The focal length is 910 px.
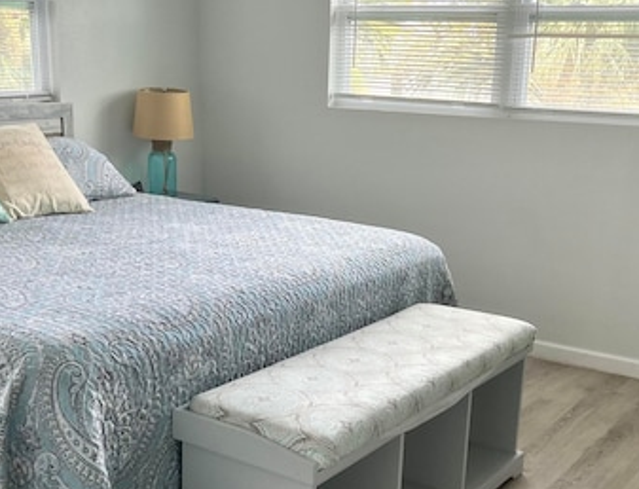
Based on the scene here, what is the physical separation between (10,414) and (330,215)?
9.61 ft

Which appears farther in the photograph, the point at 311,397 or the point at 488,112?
the point at 488,112

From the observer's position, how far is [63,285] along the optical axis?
2393 millimetres

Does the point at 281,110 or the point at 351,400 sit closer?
the point at 351,400

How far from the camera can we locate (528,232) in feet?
13.5

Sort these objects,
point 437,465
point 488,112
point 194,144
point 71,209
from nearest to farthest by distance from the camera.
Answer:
point 437,465, point 71,209, point 488,112, point 194,144

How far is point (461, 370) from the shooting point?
8.12 ft

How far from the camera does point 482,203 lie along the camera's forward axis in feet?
13.9

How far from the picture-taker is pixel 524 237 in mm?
4135

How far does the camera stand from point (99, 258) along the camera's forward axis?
273cm

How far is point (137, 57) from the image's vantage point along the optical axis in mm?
4705

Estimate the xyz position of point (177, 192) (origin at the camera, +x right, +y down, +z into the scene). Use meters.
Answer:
(-0.75, -0.27, 4.81)

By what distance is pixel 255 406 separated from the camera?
6.78ft

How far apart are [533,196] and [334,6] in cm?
139

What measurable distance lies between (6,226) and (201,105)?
2090mm

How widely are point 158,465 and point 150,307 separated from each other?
1.25ft

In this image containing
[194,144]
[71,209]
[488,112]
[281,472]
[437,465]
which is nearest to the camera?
[281,472]

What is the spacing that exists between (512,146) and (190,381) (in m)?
2.39

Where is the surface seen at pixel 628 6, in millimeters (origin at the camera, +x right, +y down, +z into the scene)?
(1262, -967, 3786)

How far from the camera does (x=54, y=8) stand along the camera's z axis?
4267 millimetres

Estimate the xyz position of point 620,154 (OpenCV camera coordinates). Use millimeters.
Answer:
(1263, -374, 3839)

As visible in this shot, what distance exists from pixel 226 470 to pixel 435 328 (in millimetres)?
924

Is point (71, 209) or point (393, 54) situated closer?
point (71, 209)
